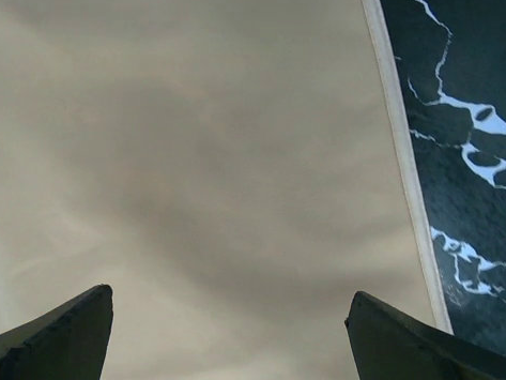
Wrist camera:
Compared with the jaws, is the fabric at pixel (177, 146) on the left or the right?
left
From the camera, how far is the fabric at pixel (177, 146)? No need to be exact. Don't use digits.
twenty-two centimetres
